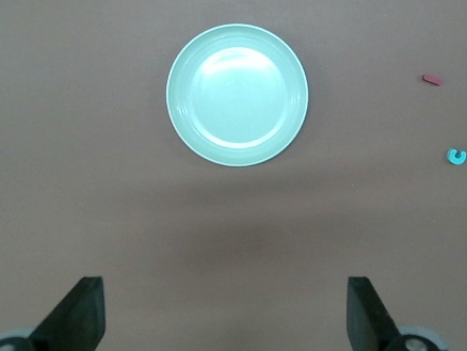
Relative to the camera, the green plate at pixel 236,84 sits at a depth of 59 centimeters.
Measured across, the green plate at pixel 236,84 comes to 20 centimeters.
